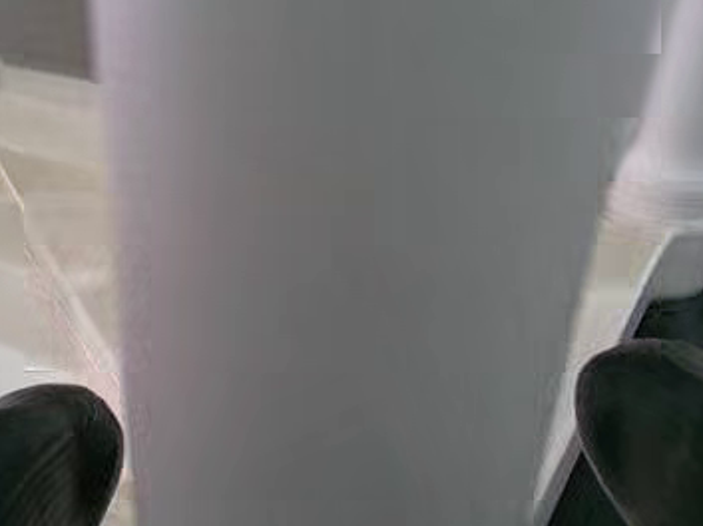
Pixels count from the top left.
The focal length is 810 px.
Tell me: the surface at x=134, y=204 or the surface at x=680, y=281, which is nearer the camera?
the surface at x=134, y=204
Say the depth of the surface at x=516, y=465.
7.0 cm
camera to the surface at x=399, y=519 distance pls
6.6 cm
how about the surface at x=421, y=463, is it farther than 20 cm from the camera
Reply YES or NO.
NO
